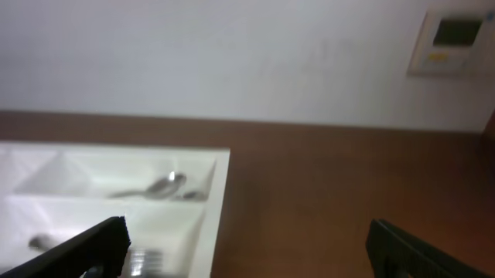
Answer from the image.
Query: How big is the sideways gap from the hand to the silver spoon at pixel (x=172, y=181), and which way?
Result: 0.109m to the left.
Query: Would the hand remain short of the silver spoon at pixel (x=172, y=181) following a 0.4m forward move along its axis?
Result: No.
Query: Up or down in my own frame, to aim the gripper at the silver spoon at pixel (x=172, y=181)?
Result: Down.
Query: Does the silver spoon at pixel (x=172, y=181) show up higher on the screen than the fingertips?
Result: Yes.
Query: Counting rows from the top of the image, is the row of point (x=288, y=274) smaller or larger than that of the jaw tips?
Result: Larger.
